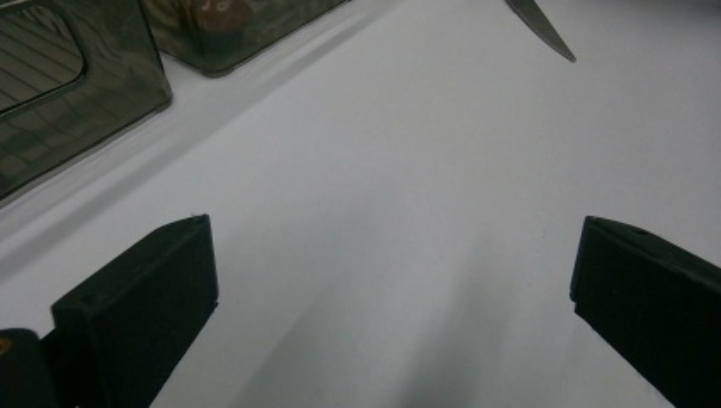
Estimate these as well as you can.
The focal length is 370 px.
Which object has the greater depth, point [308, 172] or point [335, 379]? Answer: Point [308, 172].
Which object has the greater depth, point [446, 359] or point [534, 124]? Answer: Point [534, 124].
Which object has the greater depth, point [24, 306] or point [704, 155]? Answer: Point [704, 155].
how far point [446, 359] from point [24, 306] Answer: Around 14 centimetres.
